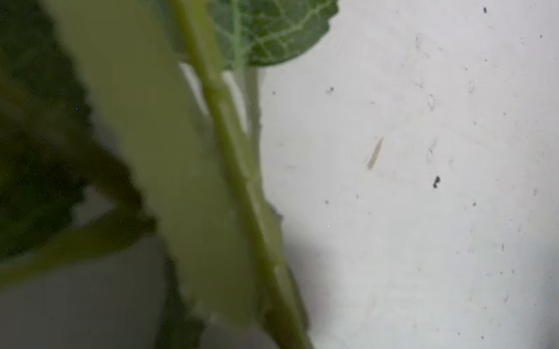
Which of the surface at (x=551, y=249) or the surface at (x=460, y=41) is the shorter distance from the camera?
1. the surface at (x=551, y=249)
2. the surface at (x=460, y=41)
2.
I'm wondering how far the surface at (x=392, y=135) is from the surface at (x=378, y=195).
1.5 centimetres.
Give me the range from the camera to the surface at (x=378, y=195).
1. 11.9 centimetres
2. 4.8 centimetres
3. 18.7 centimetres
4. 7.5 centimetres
1.
